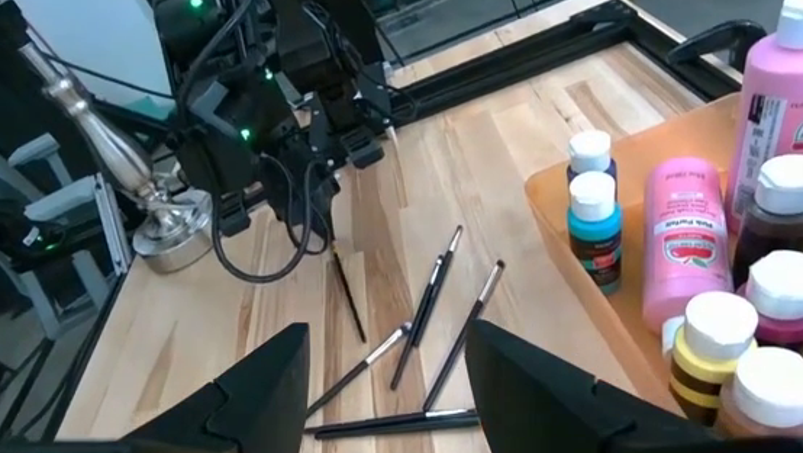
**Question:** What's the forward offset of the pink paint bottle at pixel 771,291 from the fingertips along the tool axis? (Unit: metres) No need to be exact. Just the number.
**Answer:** 0.10

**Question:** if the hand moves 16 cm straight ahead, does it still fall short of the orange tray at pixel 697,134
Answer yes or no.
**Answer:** yes

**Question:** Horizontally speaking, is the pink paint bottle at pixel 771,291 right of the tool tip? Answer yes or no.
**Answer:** yes

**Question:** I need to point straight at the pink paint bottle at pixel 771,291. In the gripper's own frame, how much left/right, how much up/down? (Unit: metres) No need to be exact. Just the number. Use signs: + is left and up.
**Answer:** (-0.19, -0.04)

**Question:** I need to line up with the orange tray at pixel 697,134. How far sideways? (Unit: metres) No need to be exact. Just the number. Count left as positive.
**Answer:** -0.26

